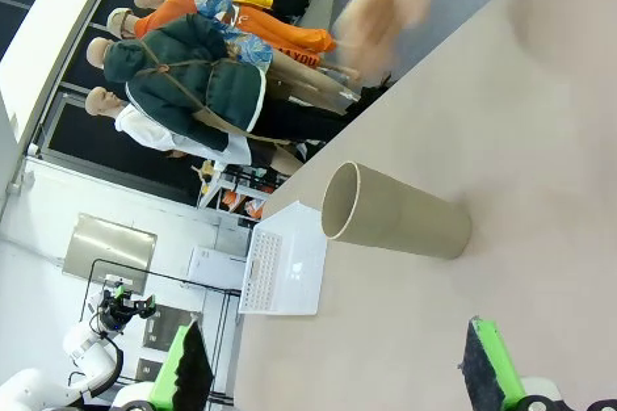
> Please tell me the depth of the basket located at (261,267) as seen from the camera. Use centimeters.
104.5 cm from the camera.
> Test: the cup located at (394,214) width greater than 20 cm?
No.
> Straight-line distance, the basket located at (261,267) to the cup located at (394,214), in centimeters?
Around 62.5 cm.
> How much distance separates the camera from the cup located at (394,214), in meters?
About 0.480 m from the camera.
